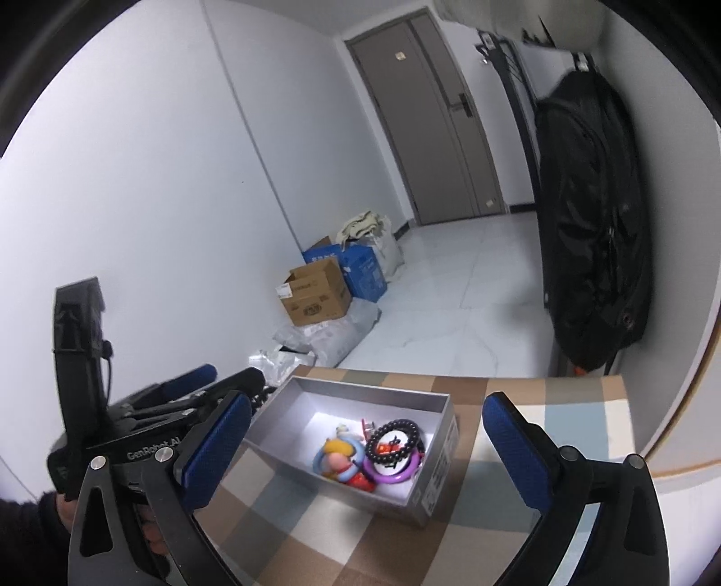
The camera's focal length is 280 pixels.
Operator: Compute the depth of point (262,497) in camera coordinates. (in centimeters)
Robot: 23.1 cm
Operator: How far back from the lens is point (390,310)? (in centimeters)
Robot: 136.2 cm
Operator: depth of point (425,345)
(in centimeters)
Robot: 104.7 cm
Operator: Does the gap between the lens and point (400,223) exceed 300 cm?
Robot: no
